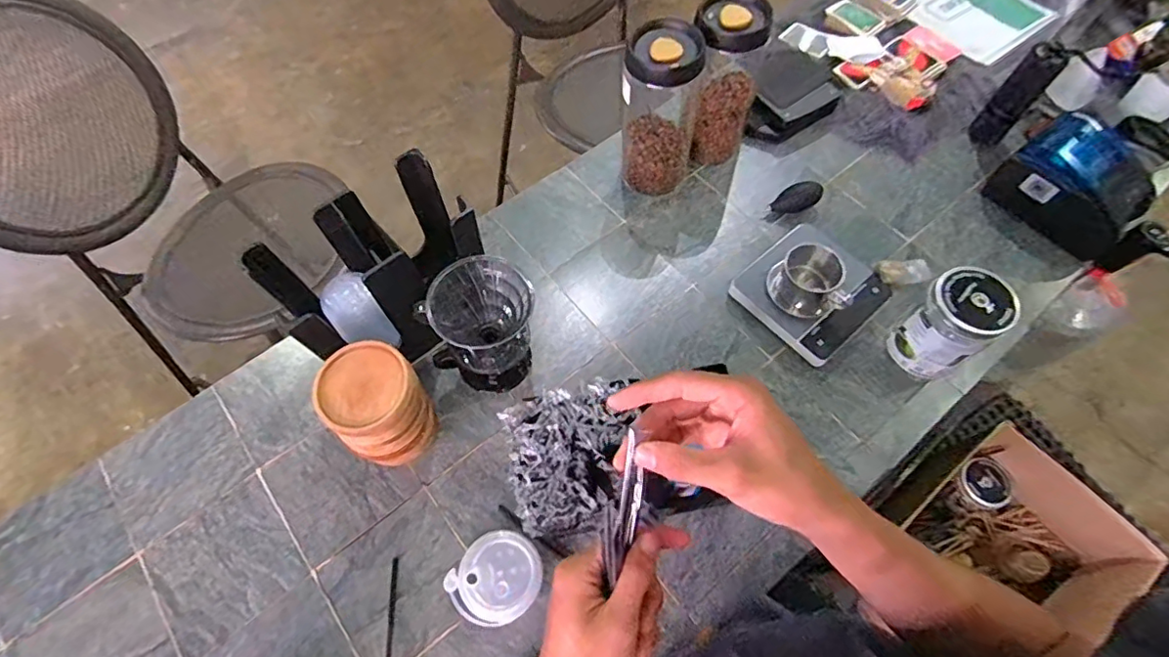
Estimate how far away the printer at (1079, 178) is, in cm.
78.2
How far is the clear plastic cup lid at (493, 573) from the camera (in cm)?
60.3
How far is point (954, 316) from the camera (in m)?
0.638
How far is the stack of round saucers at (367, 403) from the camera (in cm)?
62.8
